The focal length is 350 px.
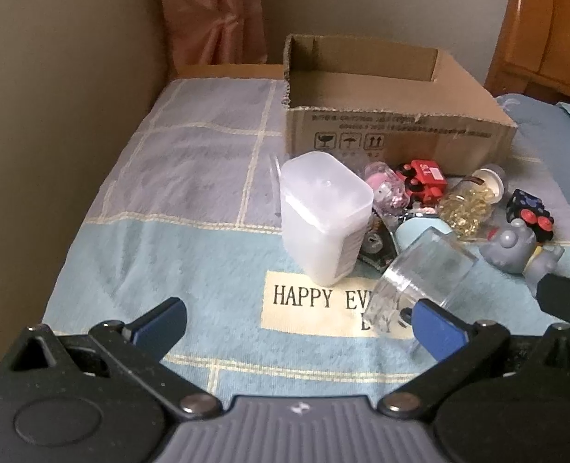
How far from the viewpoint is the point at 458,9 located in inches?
30.85

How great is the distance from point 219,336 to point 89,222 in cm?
18.4

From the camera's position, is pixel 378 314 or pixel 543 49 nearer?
pixel 378 314

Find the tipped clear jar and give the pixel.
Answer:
(425, 274)

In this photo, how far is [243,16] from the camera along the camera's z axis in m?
0.713

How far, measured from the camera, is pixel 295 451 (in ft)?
0.158

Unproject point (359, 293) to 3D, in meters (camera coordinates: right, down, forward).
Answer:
(0.057, 0.048, 0.262)

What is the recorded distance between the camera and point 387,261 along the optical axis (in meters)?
0.272

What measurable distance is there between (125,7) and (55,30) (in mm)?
203

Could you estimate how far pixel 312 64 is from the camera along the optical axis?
487mm

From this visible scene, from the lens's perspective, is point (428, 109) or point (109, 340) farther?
point (428, 109)

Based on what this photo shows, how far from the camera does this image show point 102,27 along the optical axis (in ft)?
1.675

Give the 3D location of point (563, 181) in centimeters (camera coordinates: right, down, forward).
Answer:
(55.8, -9.6, 52.5)

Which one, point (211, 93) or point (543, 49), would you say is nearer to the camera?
point (211, 93)

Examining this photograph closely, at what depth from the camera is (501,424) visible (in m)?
0.046

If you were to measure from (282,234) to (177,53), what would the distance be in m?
0.707

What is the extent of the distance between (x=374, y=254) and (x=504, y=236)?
0.118 metres

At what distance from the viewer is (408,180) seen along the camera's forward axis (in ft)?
1.012
